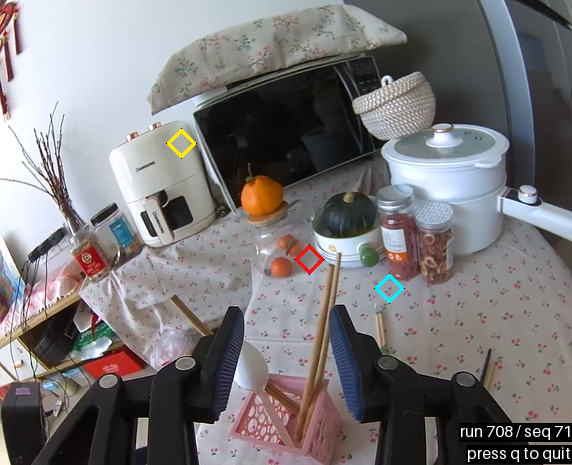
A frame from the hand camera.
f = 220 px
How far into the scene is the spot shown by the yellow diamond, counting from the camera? about 23.1 inches
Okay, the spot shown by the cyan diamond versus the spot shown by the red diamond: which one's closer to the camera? the spot shown by the cyan diamond
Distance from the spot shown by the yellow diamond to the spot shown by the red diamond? about 16.3 inches
